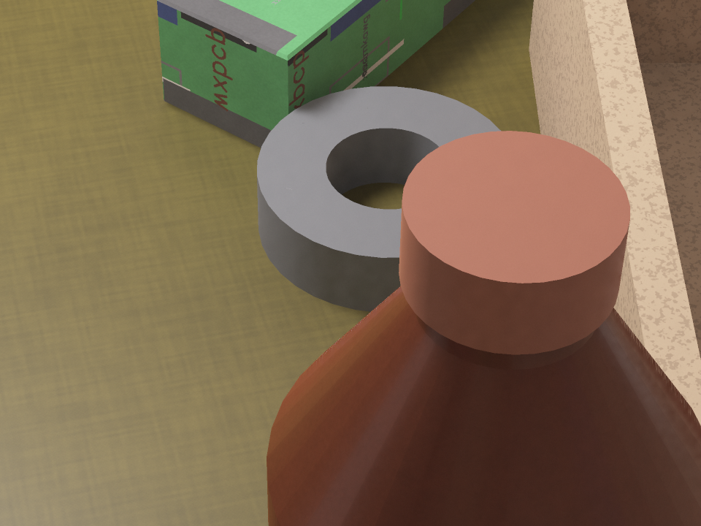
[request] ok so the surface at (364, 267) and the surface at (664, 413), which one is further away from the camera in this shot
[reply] surface at (364, 267)
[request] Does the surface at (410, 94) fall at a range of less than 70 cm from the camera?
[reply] yes
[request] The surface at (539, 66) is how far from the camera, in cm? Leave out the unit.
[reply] 53.0
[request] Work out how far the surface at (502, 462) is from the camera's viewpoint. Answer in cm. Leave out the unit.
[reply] 25.4
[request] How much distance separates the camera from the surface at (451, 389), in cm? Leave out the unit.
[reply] 25.4
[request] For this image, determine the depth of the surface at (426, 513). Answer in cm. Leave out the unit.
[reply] 25.8
